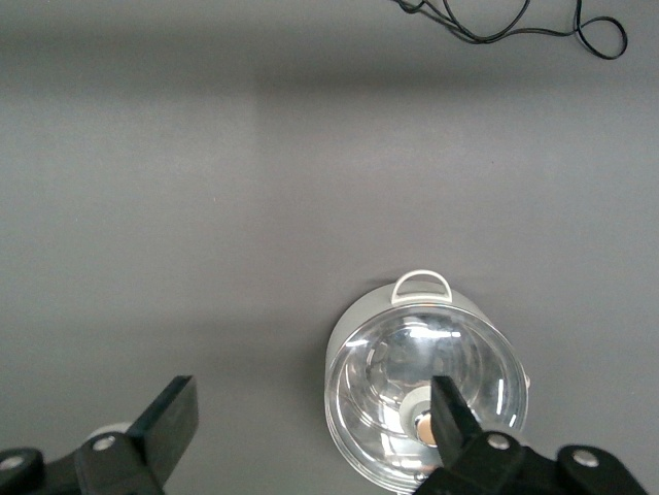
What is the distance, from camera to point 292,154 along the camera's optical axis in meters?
0.57

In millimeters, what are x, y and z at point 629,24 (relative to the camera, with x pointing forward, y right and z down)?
(542, 407, -308)

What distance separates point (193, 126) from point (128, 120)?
9.5 cm

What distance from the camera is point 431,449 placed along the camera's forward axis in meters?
0.52

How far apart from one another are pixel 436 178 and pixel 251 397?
1.410ft

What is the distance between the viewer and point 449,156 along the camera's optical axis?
0.57 metres

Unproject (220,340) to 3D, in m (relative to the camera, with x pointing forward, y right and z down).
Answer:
(0.604, -0.169, 0.139)

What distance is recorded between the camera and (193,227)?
0.58 metres

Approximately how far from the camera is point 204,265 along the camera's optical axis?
0.59m

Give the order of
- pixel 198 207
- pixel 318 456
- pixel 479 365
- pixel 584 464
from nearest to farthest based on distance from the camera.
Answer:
pixel 584 464
pixel 479 365
pixel 198 207
pixel 318 456

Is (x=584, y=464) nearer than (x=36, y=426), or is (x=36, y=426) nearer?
(x=584, y=464)

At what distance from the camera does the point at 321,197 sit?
22.69 inches

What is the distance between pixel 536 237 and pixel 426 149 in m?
0.21

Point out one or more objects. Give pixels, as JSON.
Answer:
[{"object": "black cable", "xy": [486, 39]}, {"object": "larger grey pot", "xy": [426, 396]}]

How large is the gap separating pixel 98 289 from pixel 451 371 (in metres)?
0.54

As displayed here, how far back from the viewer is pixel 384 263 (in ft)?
1.92

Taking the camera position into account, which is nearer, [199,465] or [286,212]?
[286,212]

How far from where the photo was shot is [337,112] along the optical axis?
56.3 cm
